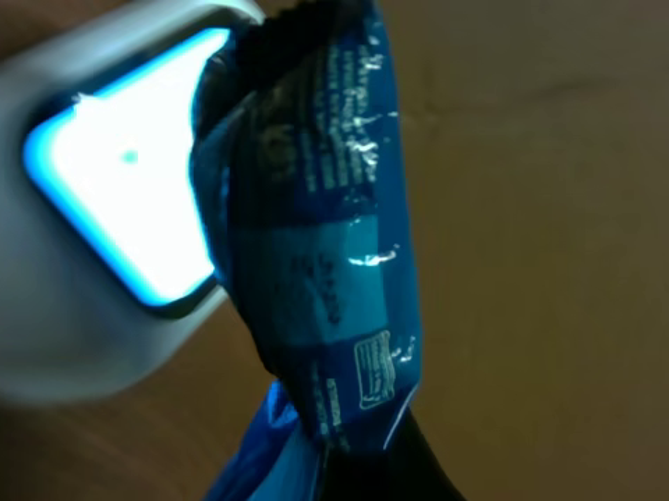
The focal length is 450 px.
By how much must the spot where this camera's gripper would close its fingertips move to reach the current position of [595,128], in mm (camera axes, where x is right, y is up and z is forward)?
(113, 89, 102)

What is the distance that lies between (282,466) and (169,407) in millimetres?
178

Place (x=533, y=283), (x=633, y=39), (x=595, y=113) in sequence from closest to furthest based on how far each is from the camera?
1. (x=633, y=39)
2. (x=595, y=113)
3. (x=533, y=283)

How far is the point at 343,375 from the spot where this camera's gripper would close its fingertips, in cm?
3.6

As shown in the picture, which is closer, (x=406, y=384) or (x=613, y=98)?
(x=406, y=384)

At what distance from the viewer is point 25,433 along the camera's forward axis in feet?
0.531

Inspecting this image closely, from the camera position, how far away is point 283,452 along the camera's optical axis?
6.7 cm

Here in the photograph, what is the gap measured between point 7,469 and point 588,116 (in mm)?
261

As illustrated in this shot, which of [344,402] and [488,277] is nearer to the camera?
[344,402]

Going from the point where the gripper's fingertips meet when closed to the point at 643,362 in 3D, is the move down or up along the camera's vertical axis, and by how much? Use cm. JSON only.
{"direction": "down", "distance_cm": 3.9}

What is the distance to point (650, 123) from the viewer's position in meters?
0.190

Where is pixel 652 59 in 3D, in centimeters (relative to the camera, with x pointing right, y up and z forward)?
(12.8, 7.7, 17.4)

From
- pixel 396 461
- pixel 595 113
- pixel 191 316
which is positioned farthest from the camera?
pixel 595 113

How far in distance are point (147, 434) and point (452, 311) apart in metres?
0.187

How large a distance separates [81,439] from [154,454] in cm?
3.9

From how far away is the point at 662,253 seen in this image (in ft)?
0.758

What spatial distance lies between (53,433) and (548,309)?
260mm

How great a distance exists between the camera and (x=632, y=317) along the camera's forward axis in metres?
0.264

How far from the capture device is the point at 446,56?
0.190 metres

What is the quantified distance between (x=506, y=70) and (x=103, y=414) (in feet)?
0.728

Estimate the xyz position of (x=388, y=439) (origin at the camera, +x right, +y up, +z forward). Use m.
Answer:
(0.008, -0.028, 0.068)

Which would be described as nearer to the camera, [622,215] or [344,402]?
[344,402]

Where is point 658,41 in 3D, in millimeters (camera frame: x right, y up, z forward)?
(127, 83, 169)

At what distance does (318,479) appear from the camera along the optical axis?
0.209 feet

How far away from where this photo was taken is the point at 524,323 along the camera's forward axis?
286 mm

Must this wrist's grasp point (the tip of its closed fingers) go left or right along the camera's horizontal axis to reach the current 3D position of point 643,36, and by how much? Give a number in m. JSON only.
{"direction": "right", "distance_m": 0.117}

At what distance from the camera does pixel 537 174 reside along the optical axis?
218 millimetres
